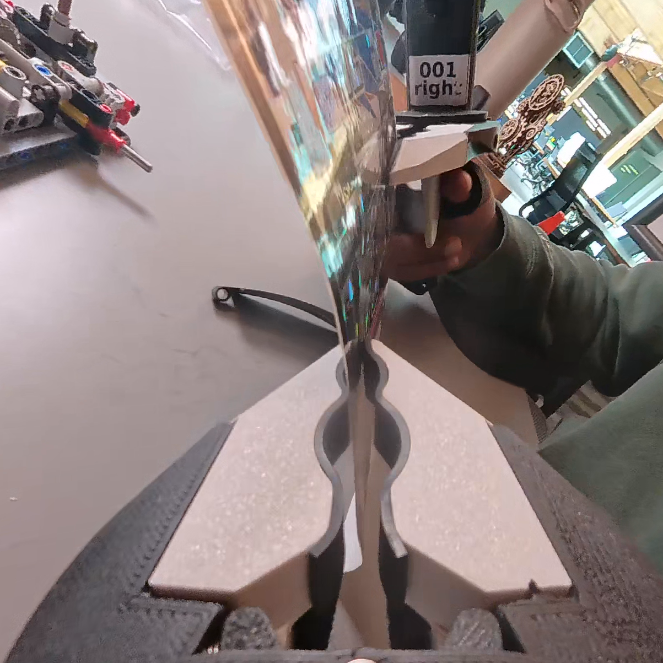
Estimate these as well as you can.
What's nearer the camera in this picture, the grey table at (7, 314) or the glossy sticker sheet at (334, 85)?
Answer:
Pretty sure it's the glossy sticker sheet.
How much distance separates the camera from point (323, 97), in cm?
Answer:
Approximately 11.4 cm.
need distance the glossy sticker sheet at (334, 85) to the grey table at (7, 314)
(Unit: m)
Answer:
0.133 m
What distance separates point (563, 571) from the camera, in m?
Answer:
0.060 m.
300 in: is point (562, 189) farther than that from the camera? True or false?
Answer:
false
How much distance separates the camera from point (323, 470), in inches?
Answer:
Somewhere near 3.4 in.
